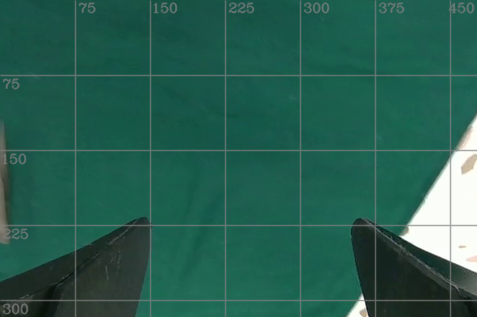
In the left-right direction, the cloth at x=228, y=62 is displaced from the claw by 16 mm to the left.
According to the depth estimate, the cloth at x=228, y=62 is 242 mm from the camera.
